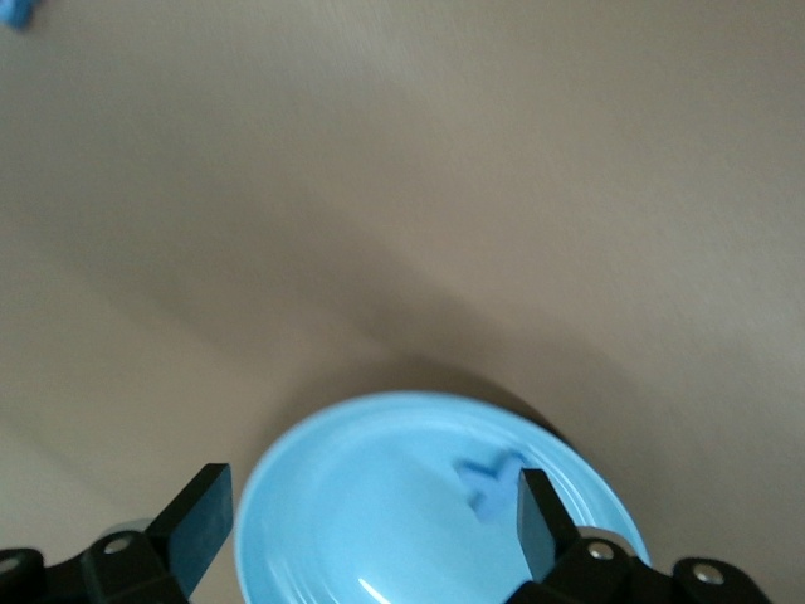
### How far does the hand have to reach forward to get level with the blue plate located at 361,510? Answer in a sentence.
Ignoring sideways offset, the blue plate located at 361,510 is ahead of the fingertips along the tool axis by 8.1 centimetres.

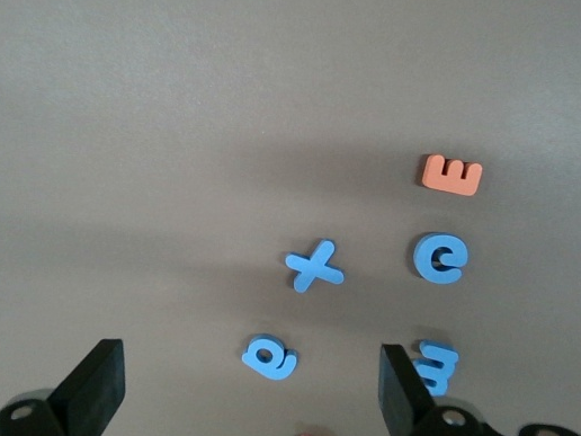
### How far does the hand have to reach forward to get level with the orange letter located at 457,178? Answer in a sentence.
Ignoring sideways offset, the orange letter located at 457,178 is ahead of the fingertips along the tool axis by 10.4 centimetres.

